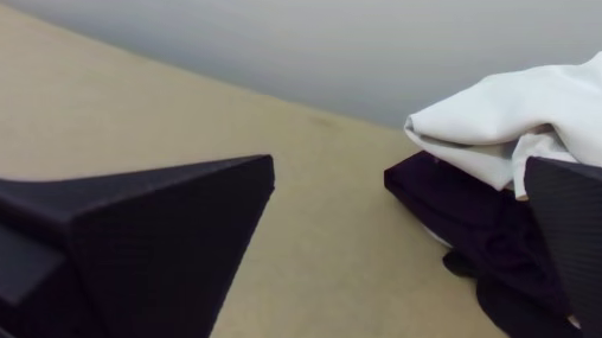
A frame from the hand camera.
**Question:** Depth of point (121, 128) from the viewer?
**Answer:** 40.3 cm

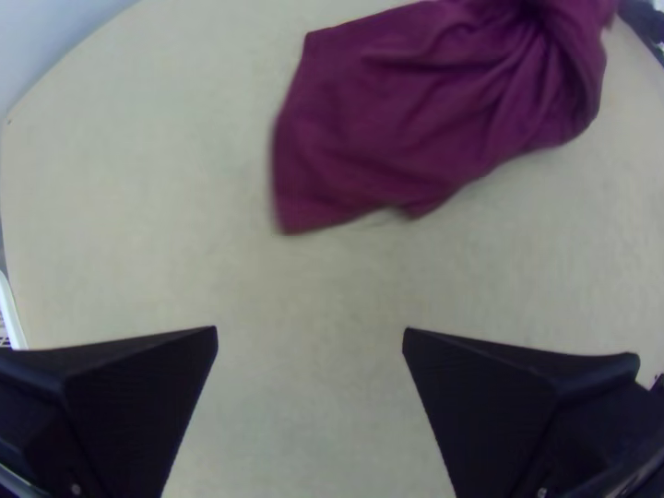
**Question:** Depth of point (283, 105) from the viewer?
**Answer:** 23.0 cm

